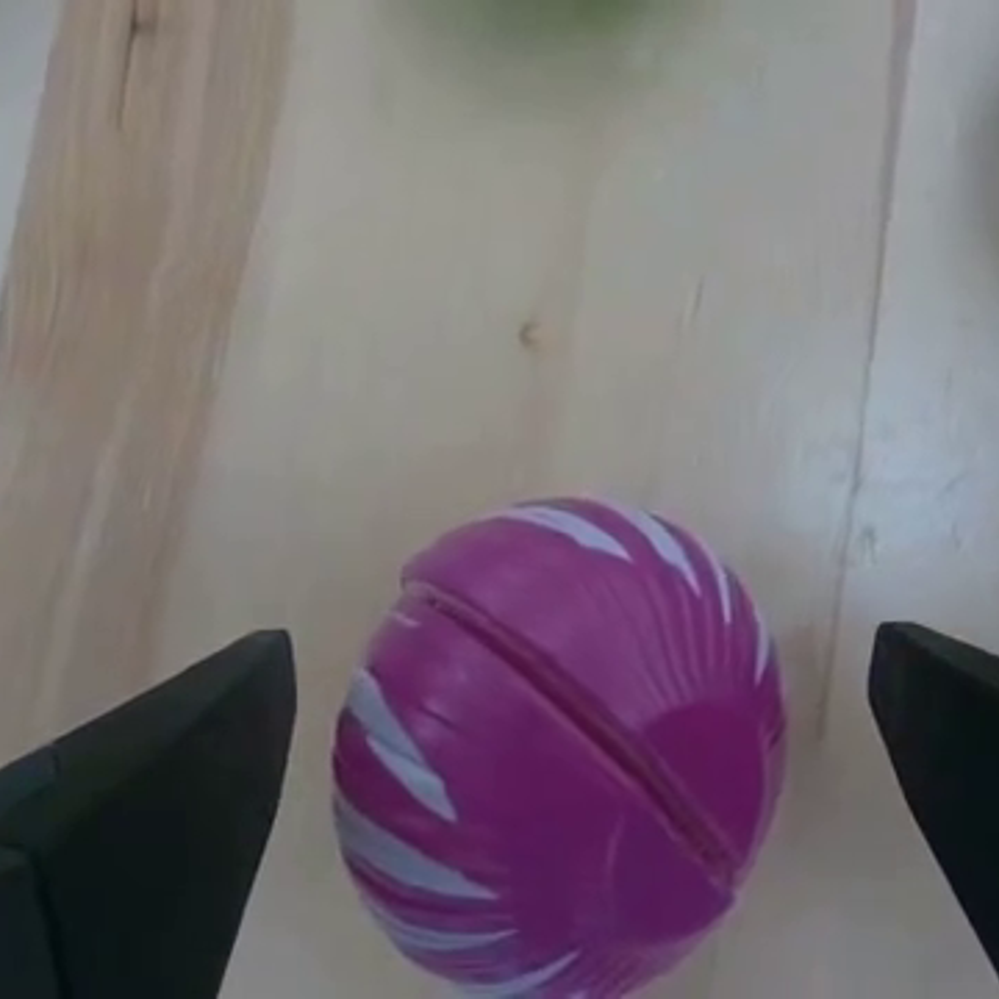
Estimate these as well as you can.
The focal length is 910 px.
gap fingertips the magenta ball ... 3 centimetres
